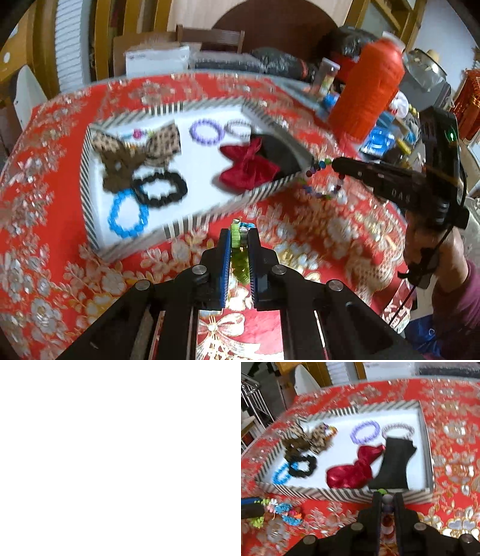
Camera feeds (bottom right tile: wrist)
Is the surface at (x=371, y=387) farther from the camera than the surface at (x=361, y=551), or is it the other way around?
The more distant is the surface at (x=371, y=387).
What's the camera's distance to the surface at (x=291, y=443)?
32.3 cm from the camera.
Is the surface at (x=372, y=434) or is the surface at (x=441, y=453) the farther one from the camera?
The surface at (x=372, y=434), I'd say.
What depth does the camera see the surface at (x=407, y=446) at?
It's roughly 22.0 cm from the lens.
